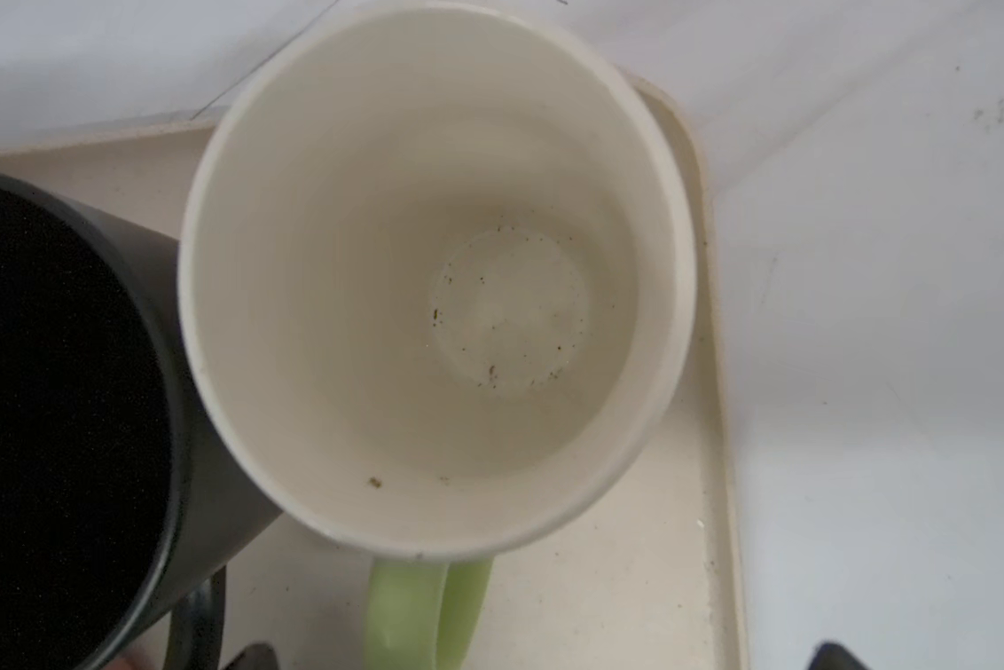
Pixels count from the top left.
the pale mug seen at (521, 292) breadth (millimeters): 80
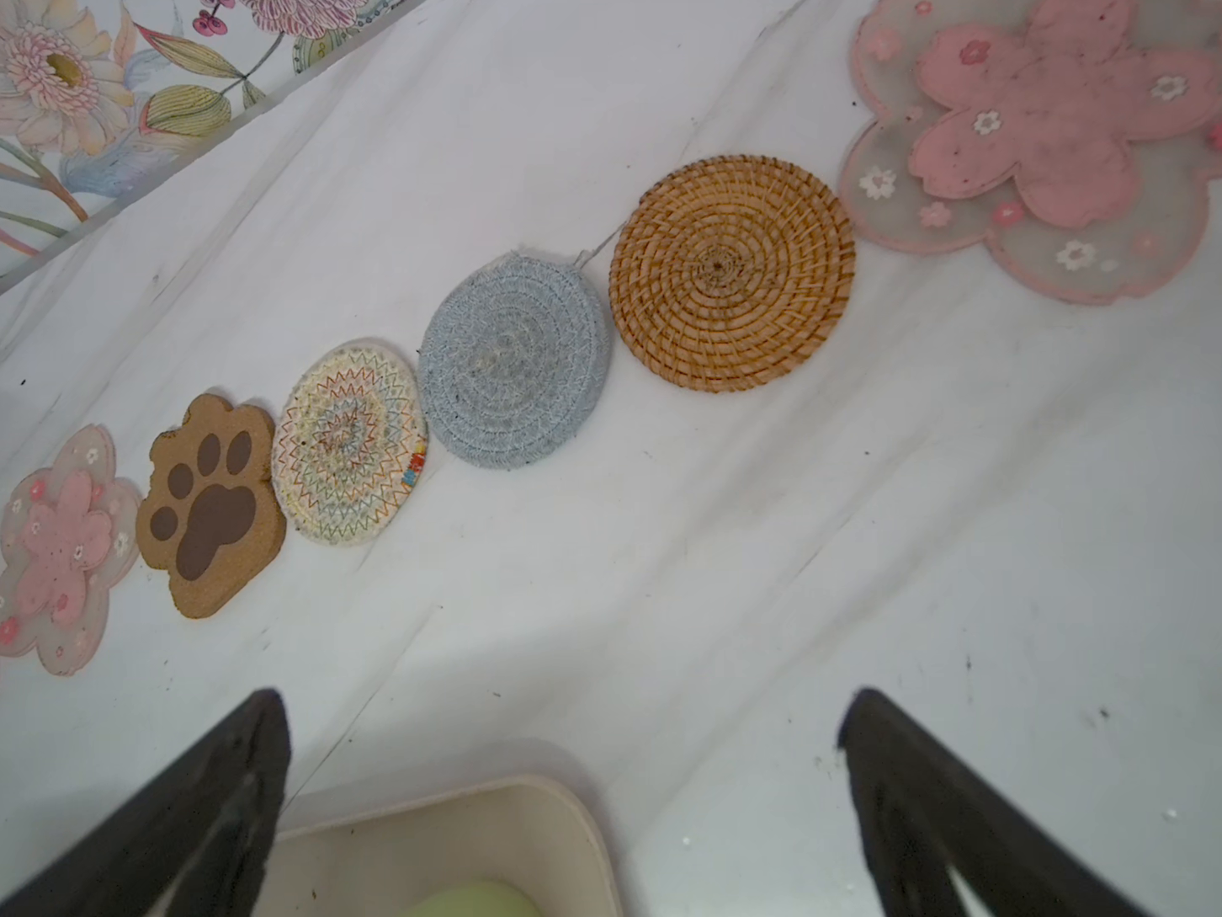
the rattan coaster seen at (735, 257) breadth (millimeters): 106
